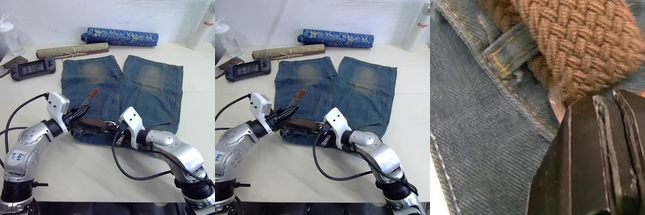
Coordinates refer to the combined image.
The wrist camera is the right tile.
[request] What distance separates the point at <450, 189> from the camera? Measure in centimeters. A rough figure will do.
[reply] 11 cm.
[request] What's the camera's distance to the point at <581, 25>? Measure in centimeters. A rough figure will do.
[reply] 10 cm.
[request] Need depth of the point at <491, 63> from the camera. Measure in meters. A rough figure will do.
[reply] 0.12 m.
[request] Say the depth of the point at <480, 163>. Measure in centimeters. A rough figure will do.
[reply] 11 cm.
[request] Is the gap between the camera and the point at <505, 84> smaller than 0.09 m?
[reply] No.
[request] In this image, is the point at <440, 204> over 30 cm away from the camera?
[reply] No.
